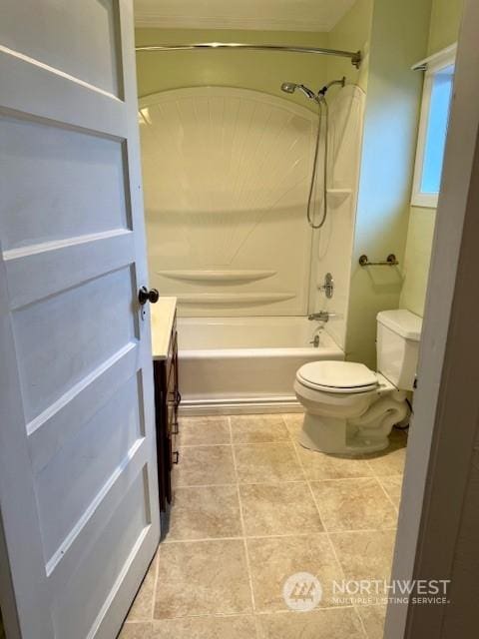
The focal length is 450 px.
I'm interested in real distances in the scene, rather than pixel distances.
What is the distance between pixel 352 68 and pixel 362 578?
8.63 ft

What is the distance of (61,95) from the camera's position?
0.95m

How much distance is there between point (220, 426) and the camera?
2.73 meters

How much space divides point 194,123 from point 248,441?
2.26 metres

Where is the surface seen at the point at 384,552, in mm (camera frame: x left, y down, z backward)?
(-584, 938, -1805)

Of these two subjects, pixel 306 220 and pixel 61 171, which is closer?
pixel 61 171

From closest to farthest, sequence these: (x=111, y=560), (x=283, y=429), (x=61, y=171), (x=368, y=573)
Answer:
(x=61, y=171), (x=111, y=560), (x=368, y=573), (x=283, y=429)

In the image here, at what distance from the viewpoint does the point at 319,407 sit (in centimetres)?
239

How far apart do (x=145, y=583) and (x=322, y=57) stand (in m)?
3.31

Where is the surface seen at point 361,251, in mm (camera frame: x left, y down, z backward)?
(-723, -404, -2650)

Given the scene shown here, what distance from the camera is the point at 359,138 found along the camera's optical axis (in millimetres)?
2518

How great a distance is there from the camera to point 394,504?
208cm

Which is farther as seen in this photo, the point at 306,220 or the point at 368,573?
the point at 306,220

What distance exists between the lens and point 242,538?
6.13ft

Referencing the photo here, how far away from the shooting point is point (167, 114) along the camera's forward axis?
127 inches

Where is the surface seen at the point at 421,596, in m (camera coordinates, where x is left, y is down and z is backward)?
(-0.40, 0.61, -0.98)

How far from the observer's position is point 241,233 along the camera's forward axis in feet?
11.5

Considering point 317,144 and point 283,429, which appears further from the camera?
point 317,144

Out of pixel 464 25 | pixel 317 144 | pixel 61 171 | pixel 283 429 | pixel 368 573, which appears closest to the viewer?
pixel 464 25

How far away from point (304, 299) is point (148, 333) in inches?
88.4

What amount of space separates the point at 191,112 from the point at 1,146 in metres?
2.70

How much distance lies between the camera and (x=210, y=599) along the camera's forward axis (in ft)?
5.21

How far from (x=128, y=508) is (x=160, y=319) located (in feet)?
3.12
